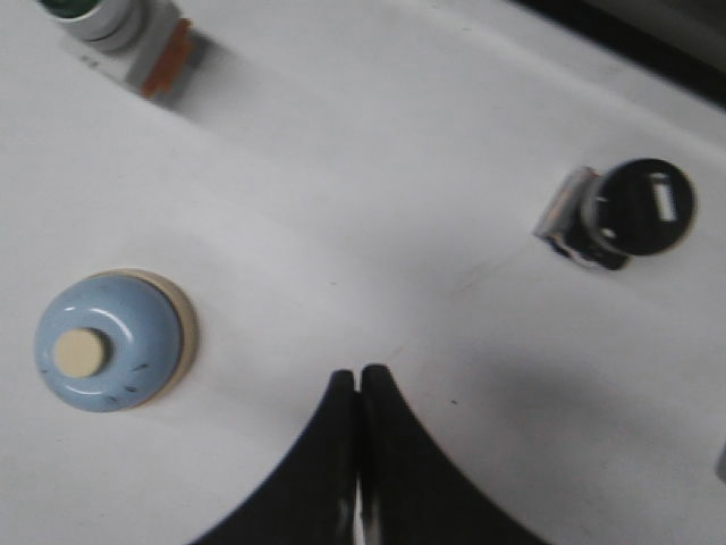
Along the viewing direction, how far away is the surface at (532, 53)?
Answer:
Around 25.8 cm.
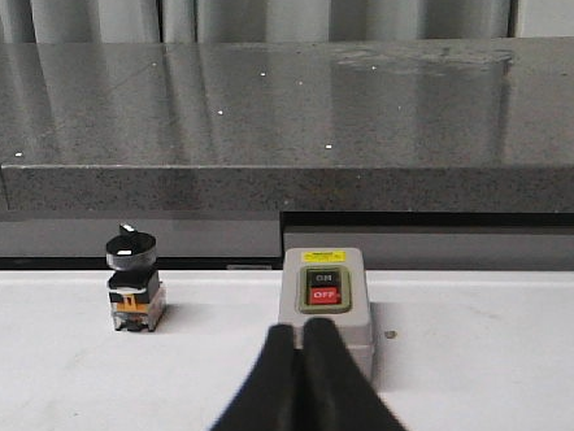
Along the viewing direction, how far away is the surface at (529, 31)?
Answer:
Around 106.8 cm.
